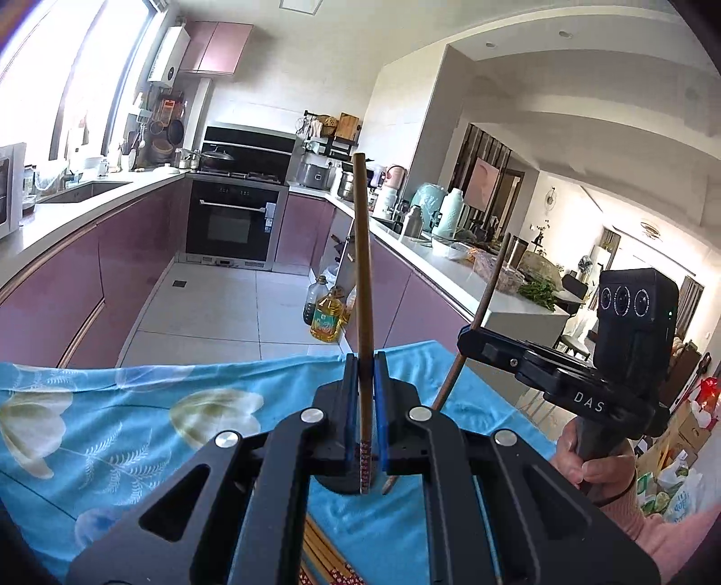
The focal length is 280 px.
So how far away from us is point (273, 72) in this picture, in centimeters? Its depth is about 199.1 cm.
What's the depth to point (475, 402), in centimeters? About 46.8 cm from the camera.
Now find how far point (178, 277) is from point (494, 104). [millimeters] Looks like 3525 mm.
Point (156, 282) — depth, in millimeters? Roughly 1575 mm from the viewpoint.
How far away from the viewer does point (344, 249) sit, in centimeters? About 185.6 cm from the camera.
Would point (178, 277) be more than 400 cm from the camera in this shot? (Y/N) N
